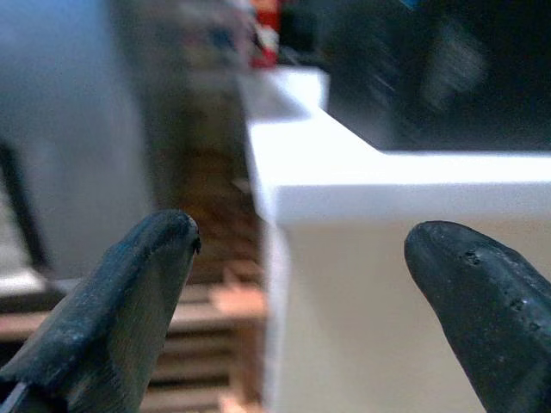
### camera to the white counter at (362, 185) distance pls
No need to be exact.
about 10 inches

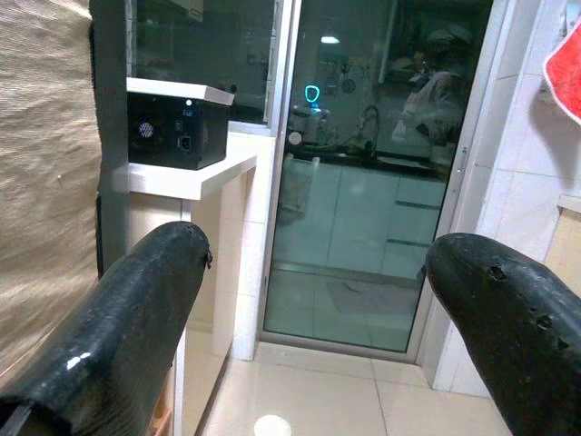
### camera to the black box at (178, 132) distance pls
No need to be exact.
about 28 inches

